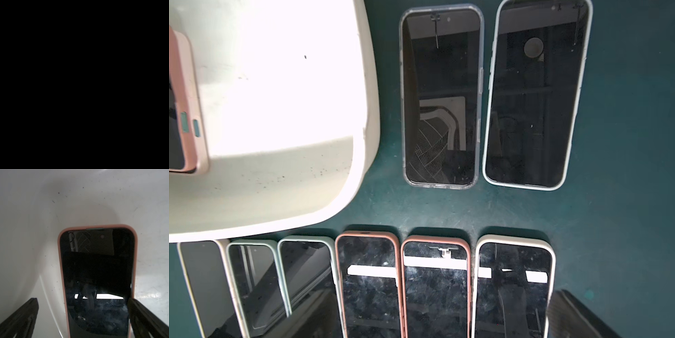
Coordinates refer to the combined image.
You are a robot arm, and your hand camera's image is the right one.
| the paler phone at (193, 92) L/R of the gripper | left |
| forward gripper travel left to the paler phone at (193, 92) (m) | 0.208 |
